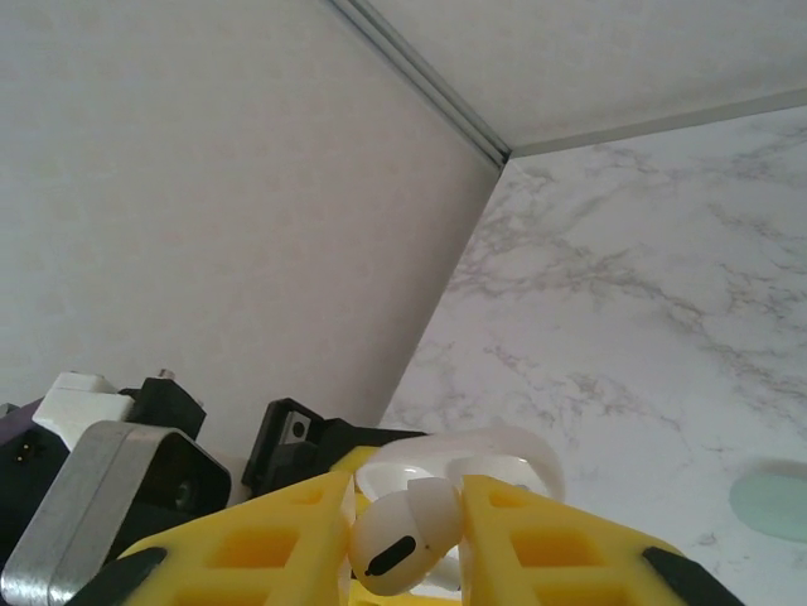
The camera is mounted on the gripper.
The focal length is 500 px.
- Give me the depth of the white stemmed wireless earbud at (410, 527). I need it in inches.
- 3.2 inches
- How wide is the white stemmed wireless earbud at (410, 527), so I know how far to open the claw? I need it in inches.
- 0.6 inches
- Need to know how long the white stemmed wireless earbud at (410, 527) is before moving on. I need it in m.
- 0.021 meters
